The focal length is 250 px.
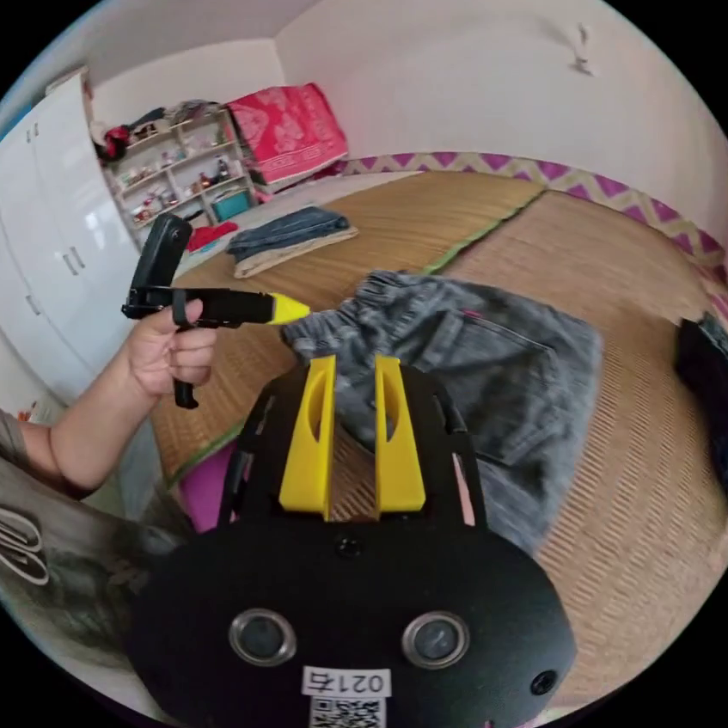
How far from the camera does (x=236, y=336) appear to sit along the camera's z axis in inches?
25.27

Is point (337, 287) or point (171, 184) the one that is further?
point (171, 184)

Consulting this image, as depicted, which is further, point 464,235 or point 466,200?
point 466,200

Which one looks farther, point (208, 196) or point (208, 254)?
point (208, 196)

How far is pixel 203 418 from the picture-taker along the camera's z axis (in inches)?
18.69

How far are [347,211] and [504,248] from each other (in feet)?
3.17

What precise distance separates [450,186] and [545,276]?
129.3 centimetres

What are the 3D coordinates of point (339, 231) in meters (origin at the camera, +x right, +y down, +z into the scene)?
(-0.099, -0.556, 0.951)

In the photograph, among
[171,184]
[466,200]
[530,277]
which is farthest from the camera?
[171,184]

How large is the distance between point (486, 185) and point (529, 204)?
0.48 metres

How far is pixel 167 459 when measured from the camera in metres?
0.41

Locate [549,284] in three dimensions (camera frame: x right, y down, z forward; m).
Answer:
(0.576, -0.247, 0.616)

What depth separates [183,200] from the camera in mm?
2047

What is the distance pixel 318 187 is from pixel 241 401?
2623mm

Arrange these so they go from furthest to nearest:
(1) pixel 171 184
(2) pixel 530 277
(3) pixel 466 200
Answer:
(1) pixel 171 184 → (3) pixel 466 200 → (2) pixel 530 277

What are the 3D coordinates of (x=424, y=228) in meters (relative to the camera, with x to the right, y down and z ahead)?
(0.261, -0.583, 0.955)

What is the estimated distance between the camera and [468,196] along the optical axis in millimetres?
1248

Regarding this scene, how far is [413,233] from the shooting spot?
0.93 metres

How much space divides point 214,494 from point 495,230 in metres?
1.28

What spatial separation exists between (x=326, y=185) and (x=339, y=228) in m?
1.92

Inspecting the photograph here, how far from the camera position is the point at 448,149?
173.2cm

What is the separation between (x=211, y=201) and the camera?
2294 millimetres

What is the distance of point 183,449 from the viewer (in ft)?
1.40
